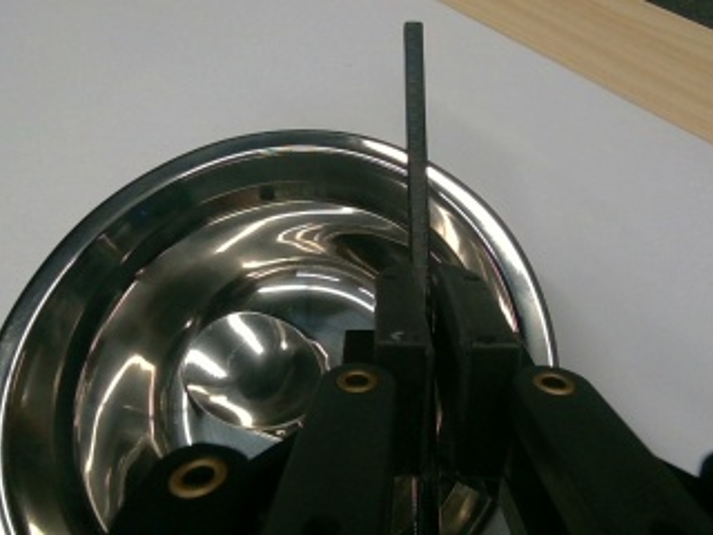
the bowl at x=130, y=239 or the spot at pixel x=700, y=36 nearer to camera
bowl at x=130, y=239
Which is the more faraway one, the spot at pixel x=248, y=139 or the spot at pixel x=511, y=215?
spot at pixel x=511, y=215
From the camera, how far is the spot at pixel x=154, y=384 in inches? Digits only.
6.0
